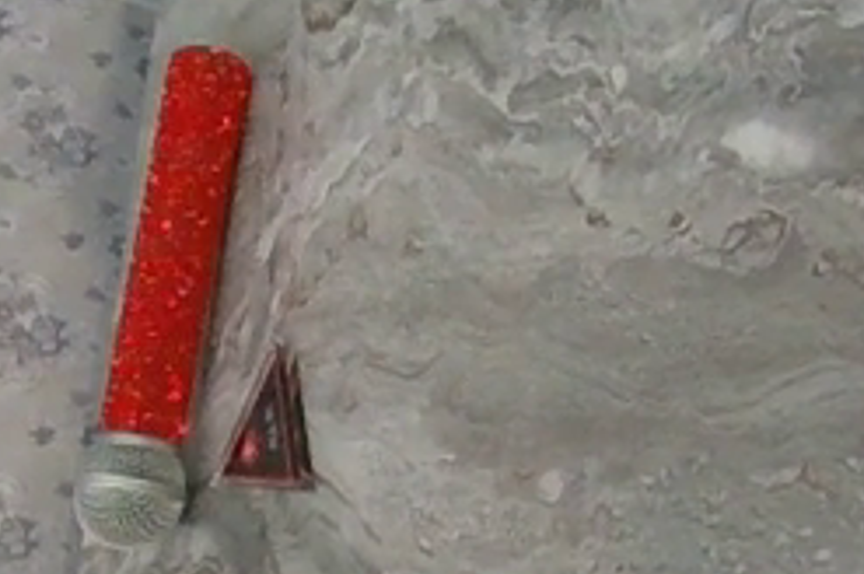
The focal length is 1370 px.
Is the pixel column number of the red glittery tube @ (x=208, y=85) lower than that of the image's centre column? Answer in JSON.
=> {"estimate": "yes"}
To move the red glittery tube farther from the middle of the picture, which way would it have to go, left or right? Answer in JSON.
=> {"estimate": "left"}
